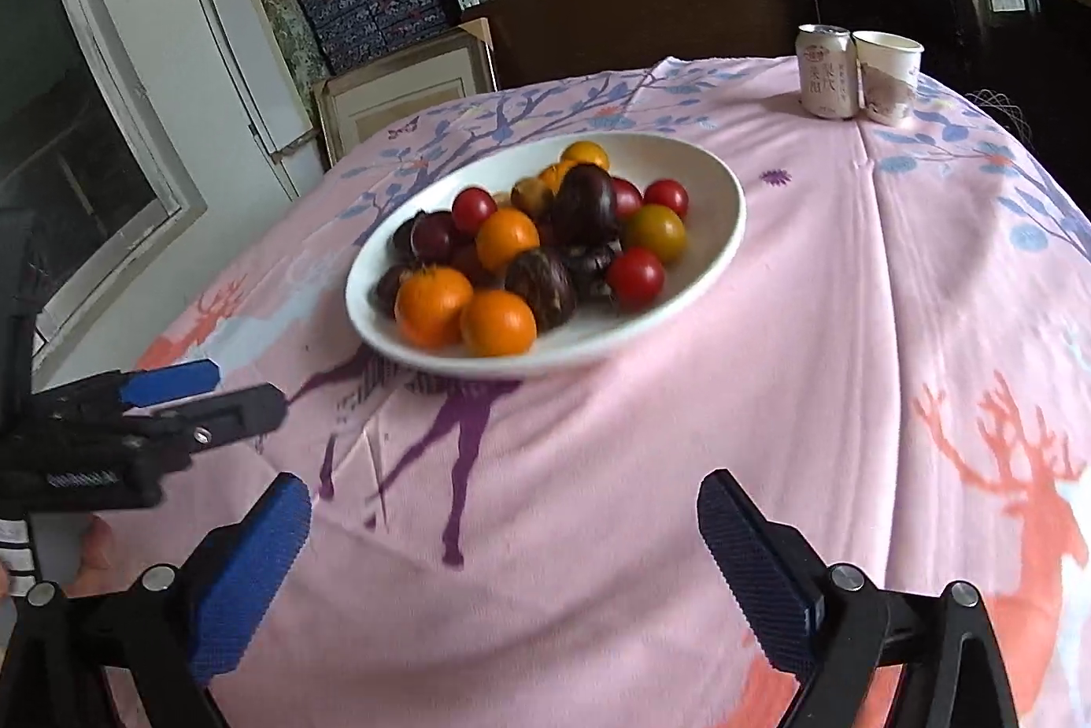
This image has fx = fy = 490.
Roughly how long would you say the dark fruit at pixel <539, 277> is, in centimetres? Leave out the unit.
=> 4.0
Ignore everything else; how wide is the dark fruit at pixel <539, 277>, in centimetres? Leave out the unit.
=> 2.6
